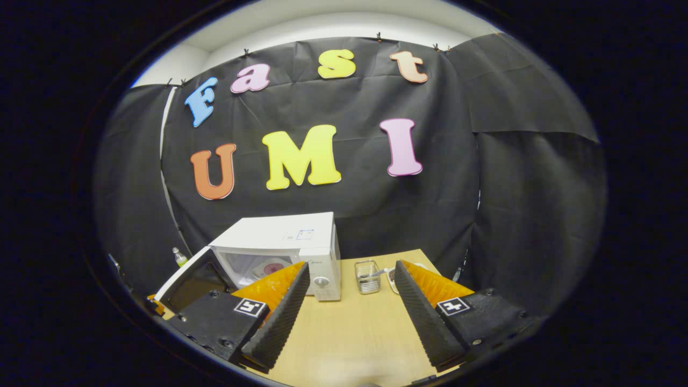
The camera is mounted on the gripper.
Question: Is the distance from the camera to the spot at pixel x=328, y=294 smaller than the distance from the camera to the spot at pixel x=484, y=177? Return a boolean.
Answer: True

Question: How much extra depth does the spot at pixel x=243, y=103 have over the spot at pixel x=365, y=299 (cm)? A rough figure will do. Say it as you would aloud.
Answer: Sixteen centimetres

Question: How far is the spot at pixel x=285, y=84 from where the picture was taken (cm)? A rough figure will do. Say it as you would aloud.
Answer: Sixty-four centimetres

Question: How far is the spot at pixel x=346, y=297 from me, looking through this camera (cm)? A rough figure will do. Say it as you would aloud.
Answer: Forty-nine centimetres

Question: What's the spatial distance between the spot at pixel x=346, y=297 and the spot at pixel x=484, y=177 (cm)? A rough figure will do. Say it as you would aloud.
Answer: Ninety centimetres

Question: Distance of the spot at pixel x=447, y=181 from the lens (cm)? A rough figure will do. Say it as you would aloud.
Answer: Seventy-five centimetres

Question: What's the distance between the spot at pixel x=328, y=294 and the spot at pixel x=243, y=103 (cm)? A rough figure will do. Say it as you would aloud.
Answer: One hundred centimetres

Question: Estimate the true distance between the spot at pixel x=285, y=84 and the spot at pixel x=447, y=181. Give it in cm. A rough figure will do. Say it as you would aloud.
Answer: Ninety-seven centimetres

